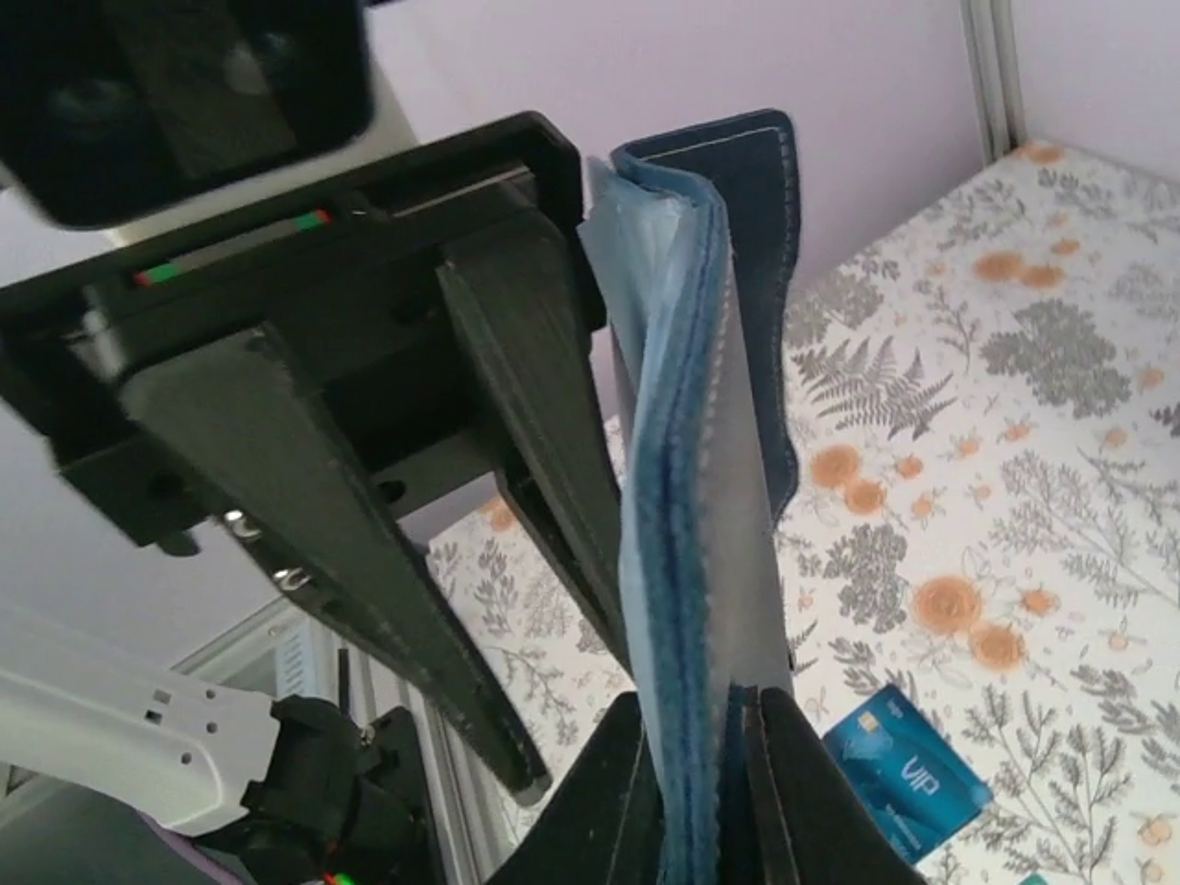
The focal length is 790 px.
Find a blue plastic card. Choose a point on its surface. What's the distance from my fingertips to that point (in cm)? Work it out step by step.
Where the fingertips would meet: at (712, 731), depth ≈ 9.5 cm
Blue plastic card: at (924, 793), depth ≈ 42.9 cm
Ahead = object depth - fingertip depth = 42.9 - 9.5 = 33.4 cm
Right of the fingertips ≈ 12.2 cm
Down from the fingertips ≈ 15.3 cm
Total distance = √(ahead² + right² + down²) = √(33.4² + 12.2² + 15.3²) = 38.7 cm
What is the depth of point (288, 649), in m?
0.708
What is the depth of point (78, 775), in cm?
37.3
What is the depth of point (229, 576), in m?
0.722
